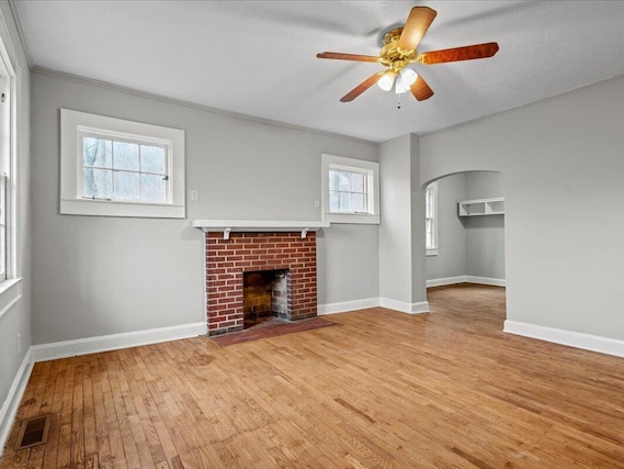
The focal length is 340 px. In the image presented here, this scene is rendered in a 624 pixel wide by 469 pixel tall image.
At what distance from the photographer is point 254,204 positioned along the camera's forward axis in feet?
14.0

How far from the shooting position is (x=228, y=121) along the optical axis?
4.08 metres

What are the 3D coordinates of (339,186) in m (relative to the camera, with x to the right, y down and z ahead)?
(0.41, -0.74, 5.22)

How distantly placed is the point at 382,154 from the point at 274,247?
2442mm

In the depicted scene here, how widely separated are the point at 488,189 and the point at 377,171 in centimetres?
358

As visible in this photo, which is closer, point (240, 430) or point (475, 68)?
point (240, 430)

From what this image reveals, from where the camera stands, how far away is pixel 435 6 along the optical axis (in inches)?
88.3

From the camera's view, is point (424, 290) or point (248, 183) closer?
point (248, 183)

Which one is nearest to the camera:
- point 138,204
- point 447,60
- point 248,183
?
point 447,60

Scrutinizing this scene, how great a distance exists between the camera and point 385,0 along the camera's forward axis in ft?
7.16

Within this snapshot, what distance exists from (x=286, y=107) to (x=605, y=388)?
12.6 ft

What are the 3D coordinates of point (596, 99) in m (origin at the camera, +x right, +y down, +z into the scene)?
(2.78, -1.32, 3.43)

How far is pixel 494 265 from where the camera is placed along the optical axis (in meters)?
7.67

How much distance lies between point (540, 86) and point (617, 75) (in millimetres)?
612

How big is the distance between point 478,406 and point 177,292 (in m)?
2.98

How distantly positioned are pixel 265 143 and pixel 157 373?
9.57 feet

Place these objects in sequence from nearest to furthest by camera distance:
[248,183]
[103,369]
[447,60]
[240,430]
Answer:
[240,430]
[447,60]
[103,369]
[248,183]

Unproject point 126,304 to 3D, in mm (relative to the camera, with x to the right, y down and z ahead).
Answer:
(-1879, 710, 3374)

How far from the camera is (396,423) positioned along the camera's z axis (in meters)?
2.05

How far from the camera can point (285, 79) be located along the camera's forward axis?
10.6ft

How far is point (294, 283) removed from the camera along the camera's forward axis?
450 centimetres

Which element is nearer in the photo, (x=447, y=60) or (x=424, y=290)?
(x=447, y=60)

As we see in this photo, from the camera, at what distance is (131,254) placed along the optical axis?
3413 millimetres
